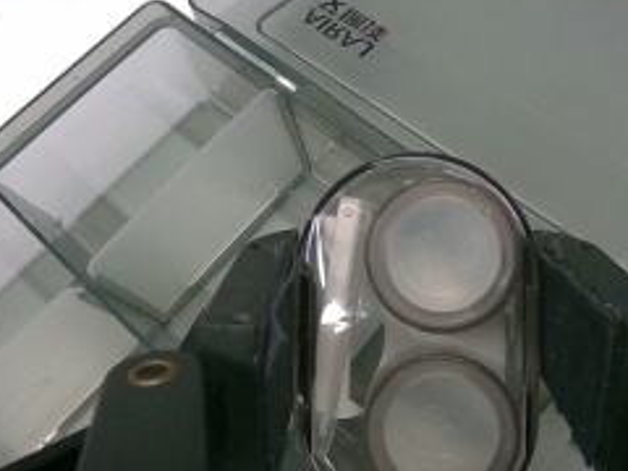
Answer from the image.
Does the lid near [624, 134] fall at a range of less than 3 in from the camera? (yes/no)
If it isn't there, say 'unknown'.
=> No.
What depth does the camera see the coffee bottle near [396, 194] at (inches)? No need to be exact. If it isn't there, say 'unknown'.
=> unknown
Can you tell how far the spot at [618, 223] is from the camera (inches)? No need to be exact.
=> 6 in.
